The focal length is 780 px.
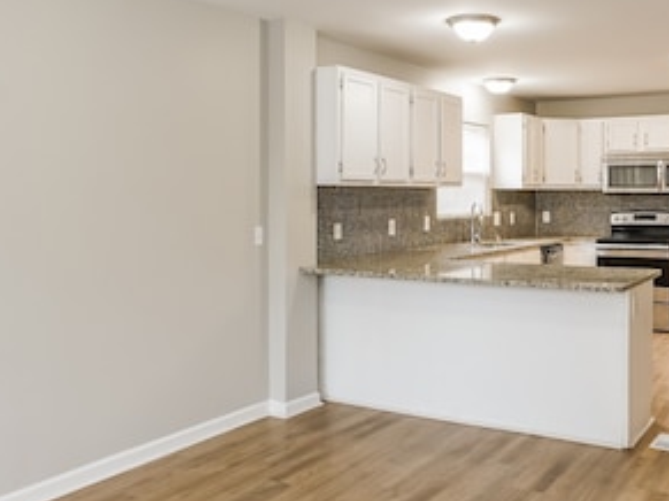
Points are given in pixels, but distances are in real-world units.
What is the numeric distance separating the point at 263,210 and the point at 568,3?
2.17m

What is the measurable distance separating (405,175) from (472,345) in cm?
145

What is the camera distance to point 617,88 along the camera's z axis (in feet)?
24.5

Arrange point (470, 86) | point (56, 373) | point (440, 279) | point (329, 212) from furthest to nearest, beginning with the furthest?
point (470, 86) → point (329, 212) → point (440, 279) → point (56, 373)

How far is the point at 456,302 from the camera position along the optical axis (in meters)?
4.70

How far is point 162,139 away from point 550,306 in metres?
2.32

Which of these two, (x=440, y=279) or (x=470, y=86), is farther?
(x=470, y=86)

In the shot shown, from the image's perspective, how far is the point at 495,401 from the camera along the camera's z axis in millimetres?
4603

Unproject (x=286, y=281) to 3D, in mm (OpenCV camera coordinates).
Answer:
(-287, 185, 4885)

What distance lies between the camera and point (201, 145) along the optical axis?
440 cm

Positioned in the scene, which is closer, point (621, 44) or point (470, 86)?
point (621, 44)

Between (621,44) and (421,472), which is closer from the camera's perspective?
(421,472)

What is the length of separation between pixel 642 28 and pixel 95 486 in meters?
4.08

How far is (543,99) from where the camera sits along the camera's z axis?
8.40 m

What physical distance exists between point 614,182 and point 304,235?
4204 millimetres

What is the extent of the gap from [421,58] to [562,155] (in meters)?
2.72

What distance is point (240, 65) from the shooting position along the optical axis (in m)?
4.64

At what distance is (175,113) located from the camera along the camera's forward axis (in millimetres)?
4227

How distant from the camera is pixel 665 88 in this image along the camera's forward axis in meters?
7.40

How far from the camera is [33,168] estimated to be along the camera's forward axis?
11.7ft

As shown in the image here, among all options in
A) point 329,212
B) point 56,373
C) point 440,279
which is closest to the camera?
point 56,373

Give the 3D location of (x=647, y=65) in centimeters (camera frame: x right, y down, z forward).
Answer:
(254, -150, 608)

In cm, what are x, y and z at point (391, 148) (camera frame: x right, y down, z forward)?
(41, -72, 540)
